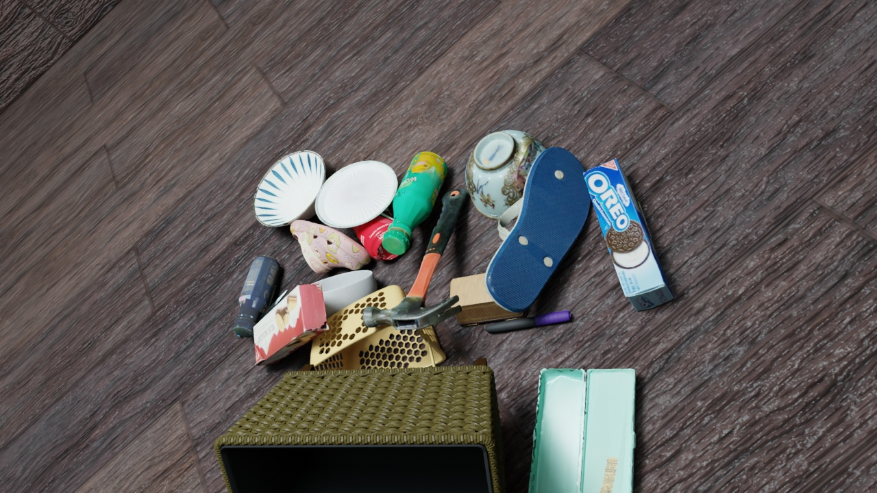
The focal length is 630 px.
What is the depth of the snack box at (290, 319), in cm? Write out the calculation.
Opposite edges: (254, 347), (323, 298)
Actual size: about 13.9 cm
Size in the image = sqrt((323 - 254)^2 + (347 - 298)^2) = 85 px
Distance = focal length * actual size / size in the image = 630 * 13.9 / 85 = 103.0 cm
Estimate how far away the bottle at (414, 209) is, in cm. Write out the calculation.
Opposite edges: (435, 153), (390, 253)
Actual size: about 18.8 cm
Size in the image = sqrt((435 - 390)^2 + (253 - 153)^2) = 110 px
Distance = focal length * actual size / size in the image = 630 * 18.8 / 110 = 107.7 cm
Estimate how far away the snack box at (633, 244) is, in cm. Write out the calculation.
Opposite edges: (600, 164), (653, 307)
Actual size: about 22.0 cm
Size in the image = sqrt((653 - 600)^2 + (307 - 164)^2) = 153 px
Distance = focal length * actual size / size in the image = 630 * 22.0 / 153 = 90.6 cm
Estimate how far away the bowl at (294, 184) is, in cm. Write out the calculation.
Opposite edges: (290, 153), (289, 224)
Actual size: about 14.2 cm
Size in the image = sqrt((290 - 289)^2 + (224 - 153)^2) = 71 px
Distance = focal length * actual size / size in the image = 630 * 14.2 / 71 = 126.0 cm
